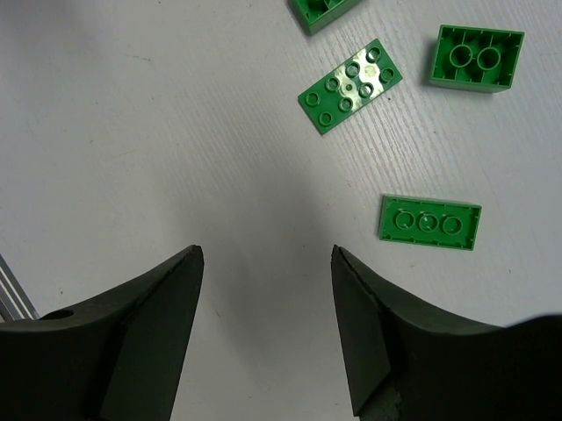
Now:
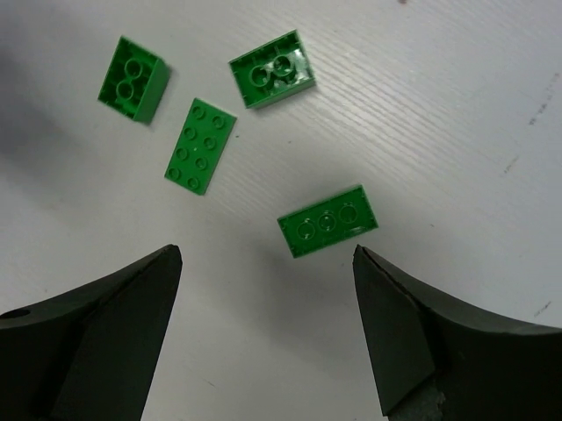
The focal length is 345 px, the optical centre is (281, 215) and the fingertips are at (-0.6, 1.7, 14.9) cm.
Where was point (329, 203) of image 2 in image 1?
[441, 208]
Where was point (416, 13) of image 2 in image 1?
out of view
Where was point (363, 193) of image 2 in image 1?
[478, 214]
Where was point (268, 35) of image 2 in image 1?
[492, 20]
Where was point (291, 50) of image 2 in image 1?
[507, 50]
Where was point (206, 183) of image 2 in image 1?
[333, 125]
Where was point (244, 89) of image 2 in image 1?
[437, 60]
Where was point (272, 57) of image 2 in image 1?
[483, 45]
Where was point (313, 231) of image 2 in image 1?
[411, 224]
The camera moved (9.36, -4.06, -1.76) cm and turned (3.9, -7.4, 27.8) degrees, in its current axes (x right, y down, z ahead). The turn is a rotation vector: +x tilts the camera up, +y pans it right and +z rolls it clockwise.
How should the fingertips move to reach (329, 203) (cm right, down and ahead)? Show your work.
In image 1: (441, 208)
Lens distortion: small
With the camera's turn undone = (441, 208) rotated by (-3.9, 7.4, -27.8) degrees = (478, 141)
Disparity in x = 478 - 329 = 149 px
Pixels from centre = 478 - 281 = 197 px
Depth = (focal length * move right - pixels from centre * move ahead) / disparity = (345 * 9.36 - 197 * (-1.76)) / 149 = (3229.2 - (-346.72)) / 149 = 3575.92 / 149 = 24.0 cm
Right of the camera = (x - centre x) * depth / focal length = (329 - 281) * 24.0 / 345 = 3.3 cm
Down from the camera = (y - centre y) * depth / focal length = (203 - 215) * 24.0 / 345 = -0.8 cm
Offset = (right, down, depth) - fingertips = (3.3, -0.8, 24.0) - (-0.6, 1.7, 14.9) = (3.9, -2.5, 9.1) cm
Between the fingers? no
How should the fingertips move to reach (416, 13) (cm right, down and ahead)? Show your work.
In image 1: out of view, so can't triangulate
Depth by eye ~ 21.5 cm
Right of the camera ~ 8.6 cm
Down from the camera ~ -12.8 cm
Offset = (right, down, depth) - fingertips = (8.6, -12.8, 21.5) - (-0.6, 1.7, 14.9) = (9.2, -14.5, 6.6) cm
Between the fingers? no
